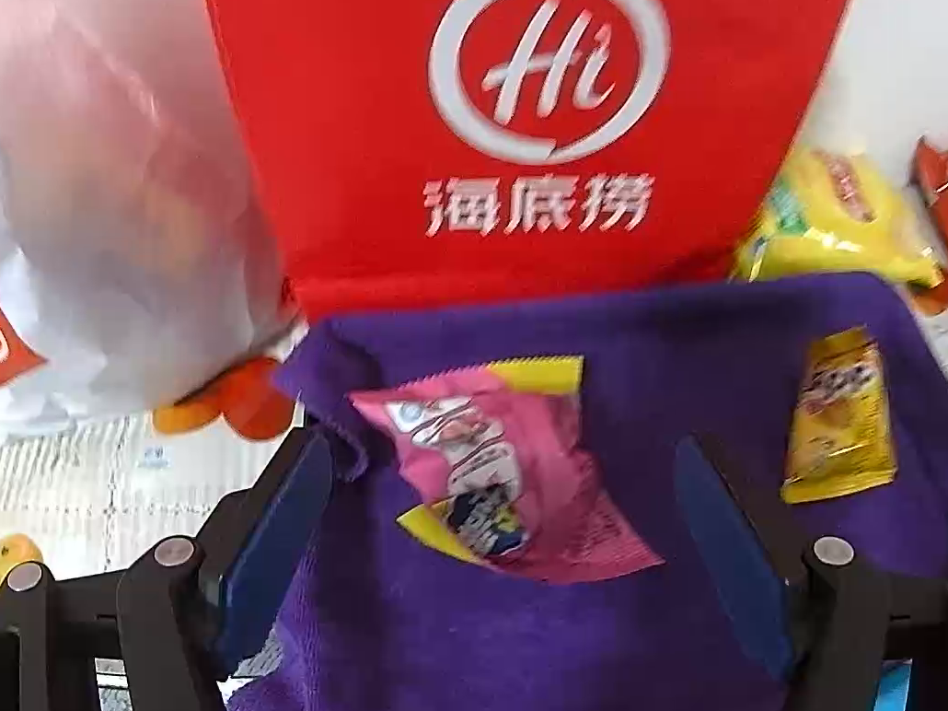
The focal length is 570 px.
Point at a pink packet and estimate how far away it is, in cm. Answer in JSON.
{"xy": [510, 491], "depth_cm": 17.5}
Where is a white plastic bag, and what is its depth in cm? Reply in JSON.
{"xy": [44, 308], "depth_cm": 16.1}
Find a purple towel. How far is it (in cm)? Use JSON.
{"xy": [433, 690], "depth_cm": 17.1}
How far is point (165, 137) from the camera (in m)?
0.209
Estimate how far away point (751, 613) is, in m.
0.069
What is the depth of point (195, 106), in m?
0.238
